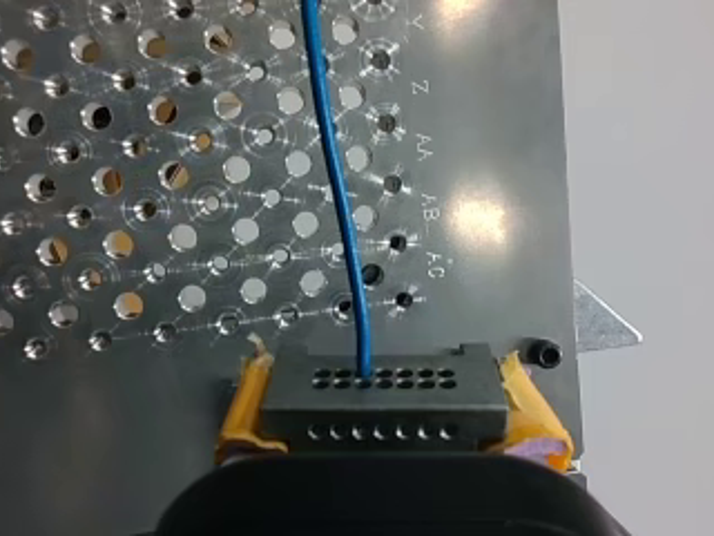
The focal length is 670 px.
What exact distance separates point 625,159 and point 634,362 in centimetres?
8.2

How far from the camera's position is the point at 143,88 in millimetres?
213

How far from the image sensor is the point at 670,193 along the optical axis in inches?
10.40

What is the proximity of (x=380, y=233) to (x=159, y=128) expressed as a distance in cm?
7.8

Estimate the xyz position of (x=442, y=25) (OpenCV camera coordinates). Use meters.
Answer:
(0.028, -0.079, 0.222)

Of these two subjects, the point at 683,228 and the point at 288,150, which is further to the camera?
the point at 683,228

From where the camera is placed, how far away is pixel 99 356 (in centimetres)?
22.1

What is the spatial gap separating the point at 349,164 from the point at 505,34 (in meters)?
0.067

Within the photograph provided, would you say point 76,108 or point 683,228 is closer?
point 76,108

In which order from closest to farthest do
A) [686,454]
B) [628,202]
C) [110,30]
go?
[110,30], [628,202], [686,454]

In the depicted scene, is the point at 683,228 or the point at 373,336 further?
the point at 683,228

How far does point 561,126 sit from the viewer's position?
0.758 ft

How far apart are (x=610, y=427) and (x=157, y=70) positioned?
21.8cm

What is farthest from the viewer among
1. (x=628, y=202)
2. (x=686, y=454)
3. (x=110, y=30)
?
(x=686, y=454)

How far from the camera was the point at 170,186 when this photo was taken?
0.218 metres

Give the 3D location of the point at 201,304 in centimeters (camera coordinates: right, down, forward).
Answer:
(-5.1, 1.2, 22.2)

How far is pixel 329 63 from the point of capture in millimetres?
219

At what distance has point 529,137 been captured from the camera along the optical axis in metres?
0.230

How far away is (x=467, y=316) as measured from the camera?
23.5 centimetres

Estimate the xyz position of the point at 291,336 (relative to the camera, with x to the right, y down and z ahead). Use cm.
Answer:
(-2.2, 2.3, 22.8)

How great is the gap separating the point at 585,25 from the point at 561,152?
56 millimetres

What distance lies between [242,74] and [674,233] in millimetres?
177

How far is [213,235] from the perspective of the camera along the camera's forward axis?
0.724 feet
